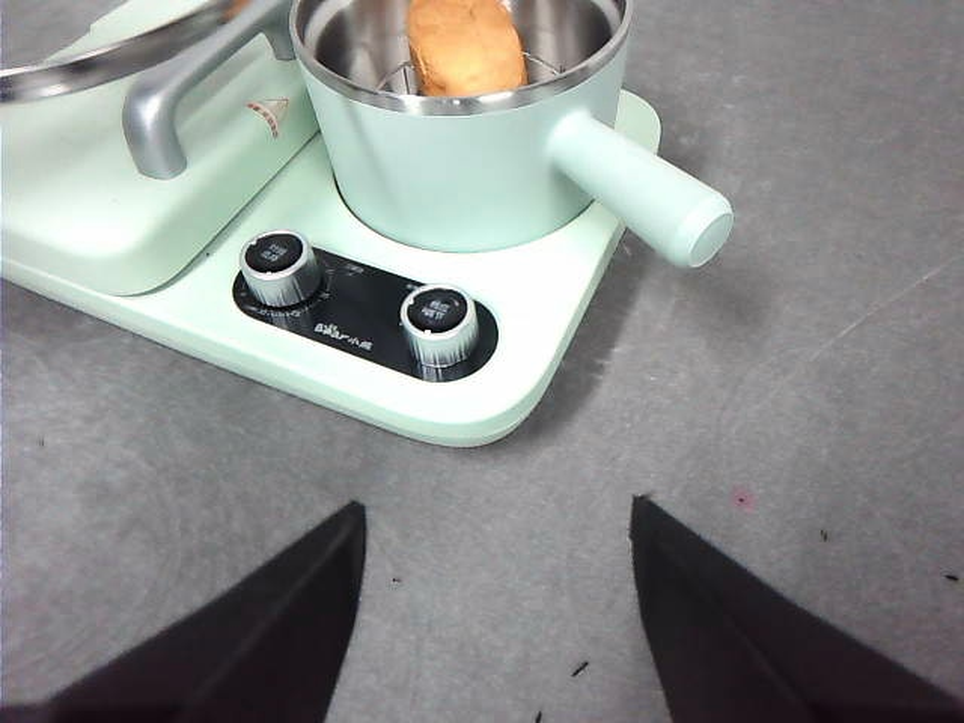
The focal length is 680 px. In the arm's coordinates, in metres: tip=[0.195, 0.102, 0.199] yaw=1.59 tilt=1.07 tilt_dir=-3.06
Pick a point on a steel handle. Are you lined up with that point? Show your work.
Steel handle: pixel (161, 86)
Going straight down, the gripper lands: below the image
Offset right in the image ~ -0.157 m
Offset up in the image ~ 0.237 m
Image right, in the arm's axes = (cos(yaw), sin(yaw)) = (cos(1.59), sin(1.59)) = (-0.019, 1.000)
Image up, in the arm's axes = (-sin(yaw), cos(yaw)) = (-1.000, -0.019)
Move = offset right * image right + offset up * image up = -0.157 * (-0.019, 1.000) + 0.237 * (-1.000, -0.019) = (-0.234, -0.162) m
New position = tip + move = (0.195, 0.102) + (-0.234, -0.162) = (-0.039, -0.060) m
Length of the move = sqrt((-0.234)**2 + (-0.162)**2) = 0.285 m
Lined up (within 0.02 m)? 0.285 >= 0.02, so no
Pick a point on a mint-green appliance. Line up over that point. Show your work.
Mint-green appliance: pixel (145, 179)
Going straight down, the gripper lands: below the image
Offset right in the image ~ -0.176 m
Offset up in the image ~ 0.217 m
Image right, in the arm's axes = (cos(yaw), sin(yaw)) = (cos(1.59), sin(1.59)) = (-0.019, 1.000)
Image up, in the arm's axes = (-sin(yaw), cos(yaw)) = (-1.000, -0.019)
Move = offset right * image right + offset up * image up = -0.176 * (-0.019, 1.000) + 0.217 * (-1.000, -0.019) = (-0.214, -0.180) m
New position = tip + move = (0.195, 0.102) + (-0.214, -0.180) = (-0.019, -0.078) m
Length of the move = sqrt((-0.214)**2 + (-0.180)**2) = 0.280 m
Lined up before moving (within 0.02 m)? 0.280 >= 0.02, so no
